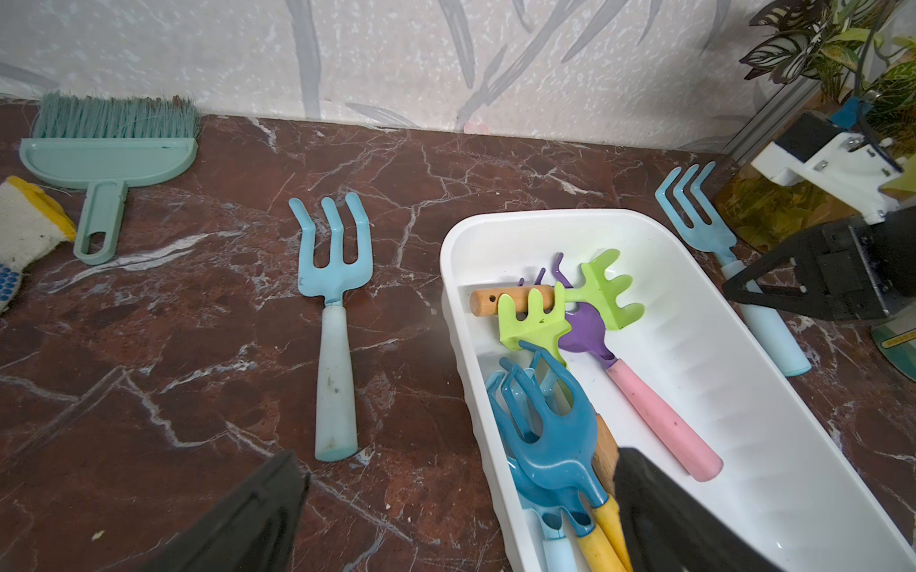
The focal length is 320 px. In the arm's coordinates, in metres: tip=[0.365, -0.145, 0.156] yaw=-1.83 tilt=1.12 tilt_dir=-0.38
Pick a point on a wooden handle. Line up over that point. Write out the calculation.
Wooden handle: at (484, 299)
Going straight down, the gripper lands at: (403, 505)
Gap right in the image ≈ 0.052 m
Gap up in the image ≈ 0.137 m
Image right, in the arm's axes = (cos(yaw), sin(yaw)) = (cos(-1.83), sin(-1.83)) = (-0.256, -0.967)
Image up, in the arm's axes = (-sin(yaw), cos(yaw)) = (0.967, -0.256)
Move = gap right × image right + gap up × image up = 0.052 × (-0.256, -0.967) + 0.137 × (0.967, -0.256) = (0.119, -0.085) m
Goal = tip + move = (0.365, -0.145) + (0.119, -0.085) = (0.484, -0.230) m
Distance to move = √(0.119² + (-0.085)²) = 0.146 m
Lined up before the move (within 0.02 m)? 0.146 ≥ 0.02, so no
